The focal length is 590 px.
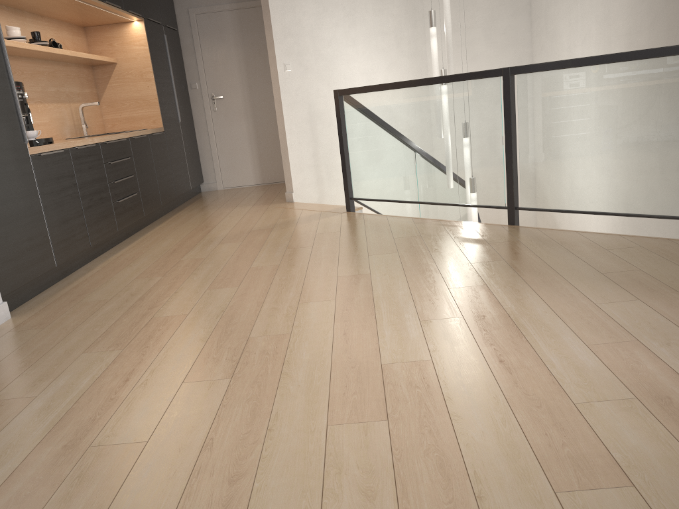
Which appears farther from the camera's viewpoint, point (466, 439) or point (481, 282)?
point (481, 282)

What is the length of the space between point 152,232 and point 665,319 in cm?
402

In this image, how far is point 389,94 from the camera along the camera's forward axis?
172 inches

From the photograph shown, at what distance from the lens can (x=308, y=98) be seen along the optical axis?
5.75 m

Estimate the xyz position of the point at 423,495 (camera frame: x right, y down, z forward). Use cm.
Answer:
(20, 57, 139)

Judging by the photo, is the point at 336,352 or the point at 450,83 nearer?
the point at 336,352

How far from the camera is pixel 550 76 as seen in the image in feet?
11.4

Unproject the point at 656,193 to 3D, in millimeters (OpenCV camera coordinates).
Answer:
(1733, -335, 3211)

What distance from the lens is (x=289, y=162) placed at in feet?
18.7

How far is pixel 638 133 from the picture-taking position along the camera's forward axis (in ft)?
10.5

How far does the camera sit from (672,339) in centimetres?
203

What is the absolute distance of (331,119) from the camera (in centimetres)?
600

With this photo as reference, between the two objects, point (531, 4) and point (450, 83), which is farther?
point (531, 4)

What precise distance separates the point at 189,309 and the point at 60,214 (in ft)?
4.70

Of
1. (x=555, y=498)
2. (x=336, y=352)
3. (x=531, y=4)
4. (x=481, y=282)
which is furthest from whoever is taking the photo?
(x=531, y=4)

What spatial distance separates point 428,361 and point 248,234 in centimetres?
270

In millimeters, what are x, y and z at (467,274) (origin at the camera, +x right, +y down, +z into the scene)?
(651, 99, 2983)

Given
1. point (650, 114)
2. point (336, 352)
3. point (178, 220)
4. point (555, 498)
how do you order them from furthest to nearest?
point (178, 220) > point (650, 114) > point (336, 352) > point (555, 498)

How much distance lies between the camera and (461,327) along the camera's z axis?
7.64 feet

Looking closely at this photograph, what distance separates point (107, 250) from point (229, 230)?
3.06 ft

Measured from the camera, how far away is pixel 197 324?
2.70m

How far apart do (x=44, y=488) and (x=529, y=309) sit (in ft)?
6.03

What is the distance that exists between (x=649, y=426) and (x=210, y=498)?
1.15 meters
